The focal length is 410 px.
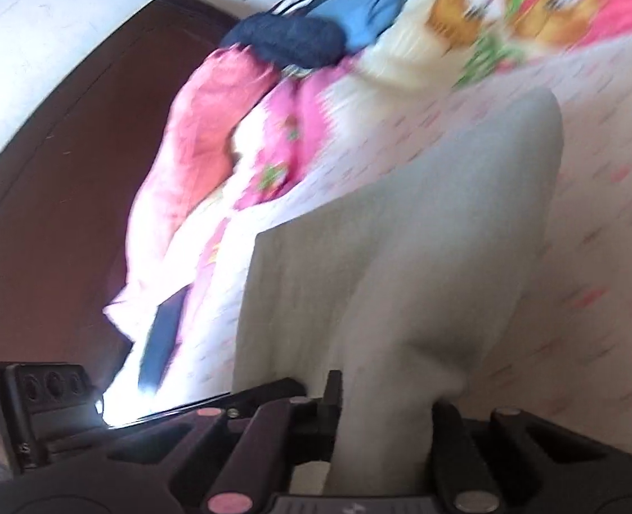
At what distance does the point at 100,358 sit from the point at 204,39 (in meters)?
0.97

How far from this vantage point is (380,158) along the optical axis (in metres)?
0.42

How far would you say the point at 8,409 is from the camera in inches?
7.30

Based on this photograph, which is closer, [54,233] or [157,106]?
[54,233]

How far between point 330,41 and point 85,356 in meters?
0.82

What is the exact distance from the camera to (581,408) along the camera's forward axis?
0.483ft

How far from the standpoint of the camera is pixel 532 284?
0.667 ft

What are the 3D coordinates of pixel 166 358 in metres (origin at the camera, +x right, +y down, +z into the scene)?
(-0.226, 0.149, 0.588)

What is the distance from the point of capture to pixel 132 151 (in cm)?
96.9

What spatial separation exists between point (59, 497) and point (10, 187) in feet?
3.36

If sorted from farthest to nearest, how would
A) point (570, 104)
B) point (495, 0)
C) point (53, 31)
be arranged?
point (53, 31)
point (495, 0)
point (570, 104)

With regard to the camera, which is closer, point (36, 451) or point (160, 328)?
point (36, 451)

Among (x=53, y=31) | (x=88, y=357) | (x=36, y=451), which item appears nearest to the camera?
(x=36, y=451)

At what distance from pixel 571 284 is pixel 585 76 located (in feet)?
0.66

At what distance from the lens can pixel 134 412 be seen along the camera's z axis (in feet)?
2.03

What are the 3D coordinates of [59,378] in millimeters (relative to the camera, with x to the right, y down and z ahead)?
(-177, 79, 239)

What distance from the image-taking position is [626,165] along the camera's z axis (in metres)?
0.19

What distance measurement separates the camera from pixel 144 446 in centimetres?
7.1

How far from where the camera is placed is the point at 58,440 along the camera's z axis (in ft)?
0.63

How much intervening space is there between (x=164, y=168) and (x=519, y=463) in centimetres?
76.1

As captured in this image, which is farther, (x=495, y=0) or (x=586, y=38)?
(x=495, y=0)

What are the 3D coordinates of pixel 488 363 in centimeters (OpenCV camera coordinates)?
(9.0, 5.5, 20.1)

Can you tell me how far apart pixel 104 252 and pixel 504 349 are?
0.90 metres
